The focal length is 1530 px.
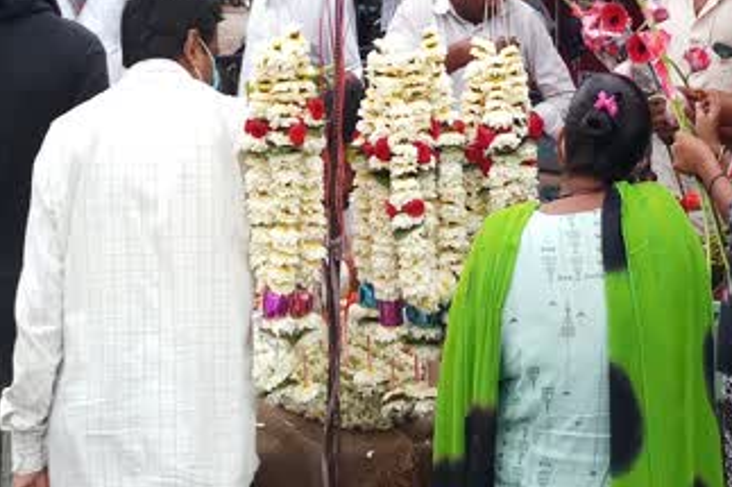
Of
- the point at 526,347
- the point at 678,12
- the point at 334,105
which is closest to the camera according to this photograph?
the point at 526,347

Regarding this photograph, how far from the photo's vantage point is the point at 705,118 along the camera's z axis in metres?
3.54

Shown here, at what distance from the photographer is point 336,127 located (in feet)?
11.6

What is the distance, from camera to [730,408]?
3533 mm

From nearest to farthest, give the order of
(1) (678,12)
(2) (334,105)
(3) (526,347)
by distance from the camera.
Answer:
(3) (526,347) → (2) (334,105) → (1) (678,12)

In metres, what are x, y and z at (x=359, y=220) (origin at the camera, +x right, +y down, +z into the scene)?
(-0.01, -0.05, 3.66)

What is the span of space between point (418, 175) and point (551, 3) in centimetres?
485

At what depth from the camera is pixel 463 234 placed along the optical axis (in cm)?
364

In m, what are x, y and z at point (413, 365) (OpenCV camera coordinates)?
(0.12, 0.29, 3.69)

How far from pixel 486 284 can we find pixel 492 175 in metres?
0.90

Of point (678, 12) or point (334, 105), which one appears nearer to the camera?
point (334, 105)

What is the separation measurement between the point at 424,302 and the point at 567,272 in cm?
84

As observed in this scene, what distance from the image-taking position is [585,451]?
284 centimetres

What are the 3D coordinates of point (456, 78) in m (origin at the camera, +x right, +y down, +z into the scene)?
(0.29, -0.53, 4.88)

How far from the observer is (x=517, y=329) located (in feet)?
9.25

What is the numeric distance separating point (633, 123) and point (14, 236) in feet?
5.08

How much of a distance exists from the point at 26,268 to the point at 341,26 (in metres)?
0.99

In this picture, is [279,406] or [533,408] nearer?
[533,408]

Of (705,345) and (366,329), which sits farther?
(366,329)

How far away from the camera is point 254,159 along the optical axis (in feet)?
11.2

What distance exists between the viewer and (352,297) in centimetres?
371

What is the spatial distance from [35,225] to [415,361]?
3.38ft

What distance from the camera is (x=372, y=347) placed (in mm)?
3660
